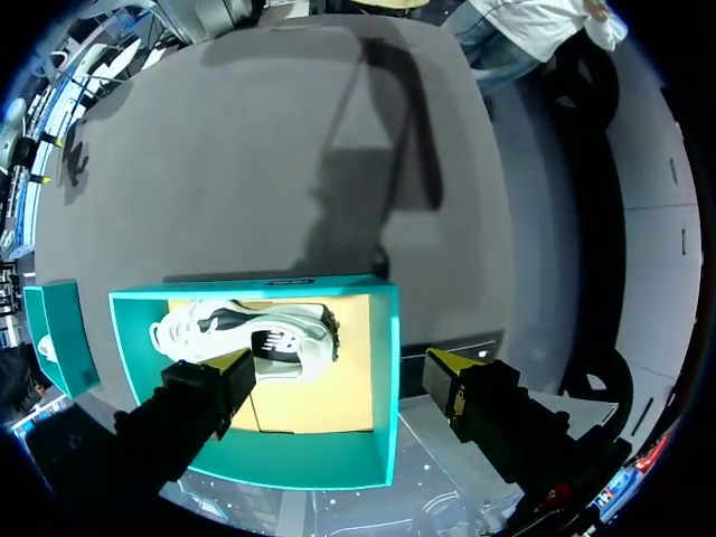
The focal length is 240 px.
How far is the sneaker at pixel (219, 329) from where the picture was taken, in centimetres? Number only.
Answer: 25.4
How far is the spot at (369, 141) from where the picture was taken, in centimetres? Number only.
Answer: 34.3
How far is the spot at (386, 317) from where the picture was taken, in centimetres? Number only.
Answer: 24.0
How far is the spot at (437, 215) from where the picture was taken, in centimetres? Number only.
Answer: 35.7
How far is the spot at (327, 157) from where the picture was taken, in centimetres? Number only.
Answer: 34.0
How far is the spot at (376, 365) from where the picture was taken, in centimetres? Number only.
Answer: 31.0
